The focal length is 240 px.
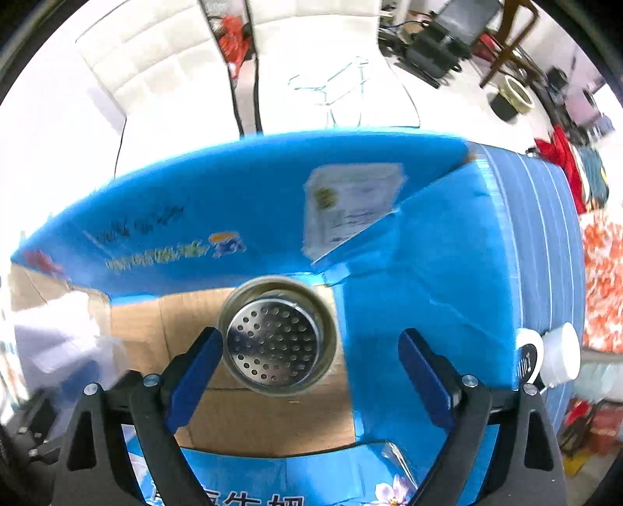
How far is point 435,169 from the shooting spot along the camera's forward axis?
85 millimetres

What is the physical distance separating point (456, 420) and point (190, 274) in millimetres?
166

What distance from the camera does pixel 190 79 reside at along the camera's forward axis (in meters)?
0.524

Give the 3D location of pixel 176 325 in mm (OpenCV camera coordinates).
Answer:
(-111, 50, 172)

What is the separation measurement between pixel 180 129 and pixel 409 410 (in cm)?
78.1

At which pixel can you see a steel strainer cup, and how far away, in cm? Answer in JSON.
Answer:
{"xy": [278, 336], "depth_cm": 12.2}

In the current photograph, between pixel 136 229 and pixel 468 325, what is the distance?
0.160 m

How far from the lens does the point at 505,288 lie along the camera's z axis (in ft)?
0.217

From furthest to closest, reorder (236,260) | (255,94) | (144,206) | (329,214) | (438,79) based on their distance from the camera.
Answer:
(438,79)
(255,94)
(236,260)
(329,214)
(144,206)

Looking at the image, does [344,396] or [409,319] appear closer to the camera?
[409,319]

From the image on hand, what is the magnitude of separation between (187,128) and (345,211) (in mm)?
676

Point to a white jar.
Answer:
(564, 356)

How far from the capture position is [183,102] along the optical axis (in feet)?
1.793

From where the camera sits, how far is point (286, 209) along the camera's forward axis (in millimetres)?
104

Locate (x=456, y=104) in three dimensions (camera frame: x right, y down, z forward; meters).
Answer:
(0.861, -0.945, 0.959)

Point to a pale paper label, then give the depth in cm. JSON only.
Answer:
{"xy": [350, 206], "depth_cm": 10.7}

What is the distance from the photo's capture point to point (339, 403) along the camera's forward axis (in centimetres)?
16.8

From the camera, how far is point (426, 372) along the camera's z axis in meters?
0.079

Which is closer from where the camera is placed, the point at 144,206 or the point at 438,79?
the point at 144,206

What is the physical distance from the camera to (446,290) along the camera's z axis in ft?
0.307
